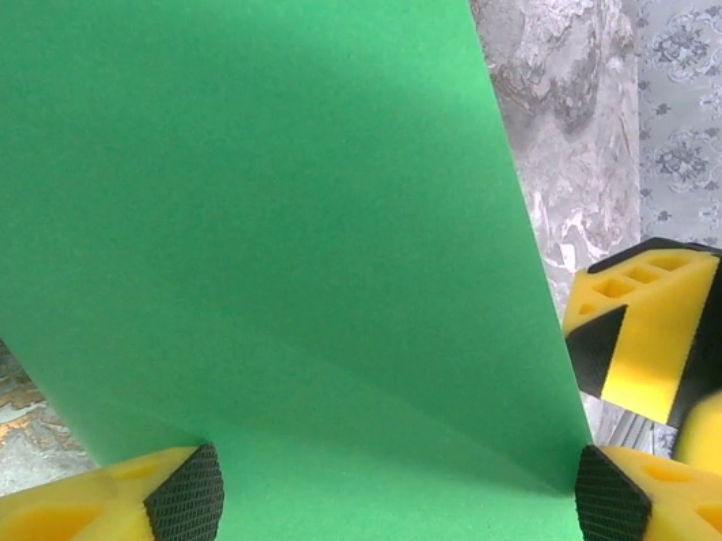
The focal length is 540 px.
Kindly provide the distance between the green sheet at [263, 220] and the point at [11, 403].
1. 0.043 meters
2. 0.118 meters
3. 0.197 meters
4. 0.071 meters
Answer:
4. 0.071 meters
What's the depth to the green sheet at [263, 220]?
1. 0.081 meters
2. 0.050 meters
3. 0.131 meters
4. 0.031 meters
Answer:
1. 0.081 meters
Between the point at [662, 339] and the point at [84, 87], what's closest to the camera?
1. the point at [84, 87]
2. the point at [662, 339]
Answer:
1. the point at [84, 87]
Is the point at [665, 174] more in the foreground than the point at [233, 336]?
1. No
2. Yes
Answer:
1. No
Length of the straight line joining the point at [665, 174] and the point at [233, 336]?
1. 0.931 meters
2. 0.606 meters
Answer:
2. 0.606 meters
Which one is farther, camera-wise: the point at [41, 288] or the point at [11, 403]?
1. the point at [41, 288]
2. the point at [11, 403]
Answer:
2. the point at [11, 403]
What's the 3D distance the point at [142, 30] to the point at [41, 288]?
1. 0.041 meters
2. 0.016 meters
3. 0.010 meters
4. 0.026 meters
Answer:
1. 0.041 meters
